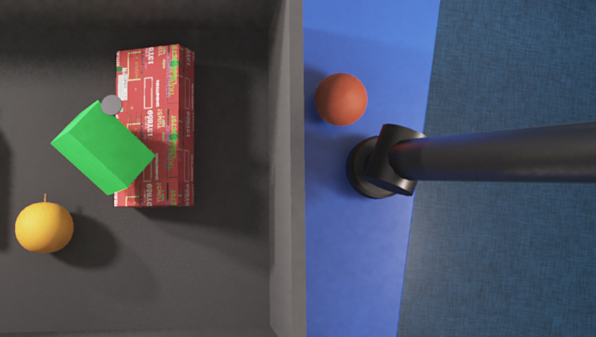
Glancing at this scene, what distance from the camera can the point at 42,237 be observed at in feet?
2.51

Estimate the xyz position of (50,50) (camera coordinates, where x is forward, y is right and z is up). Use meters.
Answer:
(0.845, -0.305, 0.146)

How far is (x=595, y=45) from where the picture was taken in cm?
188.8

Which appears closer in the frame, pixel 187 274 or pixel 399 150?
pixel 399 150

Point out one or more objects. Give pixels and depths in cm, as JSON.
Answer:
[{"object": "box", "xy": [159, 123], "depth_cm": 79.4}, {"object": "block", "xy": [103, 149], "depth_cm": 71.5}, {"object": "ball", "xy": [340, 99], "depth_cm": 82.4}, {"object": "coin", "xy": [112, 104], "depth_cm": 71.8}]

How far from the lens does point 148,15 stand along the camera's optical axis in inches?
32.10

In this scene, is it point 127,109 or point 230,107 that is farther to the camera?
point 230,107

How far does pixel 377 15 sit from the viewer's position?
0.91 meters

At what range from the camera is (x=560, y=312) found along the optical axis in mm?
1799

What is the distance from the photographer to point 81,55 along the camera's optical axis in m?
0.85

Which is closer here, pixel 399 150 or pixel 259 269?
pixel 399 150

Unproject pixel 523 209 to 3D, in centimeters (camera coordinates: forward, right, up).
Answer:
(181.3, 59.8, -10.9)

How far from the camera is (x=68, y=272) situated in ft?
2.70

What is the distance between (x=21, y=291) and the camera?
0.81 m

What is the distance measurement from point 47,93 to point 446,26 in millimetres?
1253

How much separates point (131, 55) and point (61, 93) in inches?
4.13

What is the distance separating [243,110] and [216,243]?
0.17m

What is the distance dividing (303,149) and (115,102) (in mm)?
213
